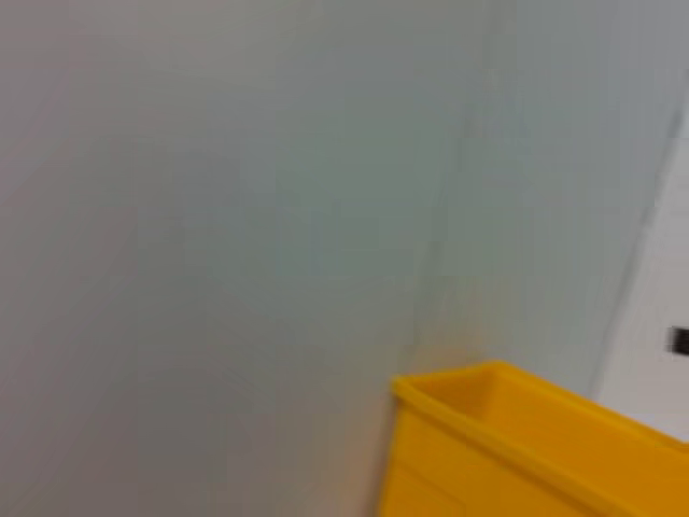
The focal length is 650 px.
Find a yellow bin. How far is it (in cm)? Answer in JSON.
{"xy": [493, 442], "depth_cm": 41.6}
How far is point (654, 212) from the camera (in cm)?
73.5
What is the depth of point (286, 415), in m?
0.403
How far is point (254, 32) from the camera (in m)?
0.307
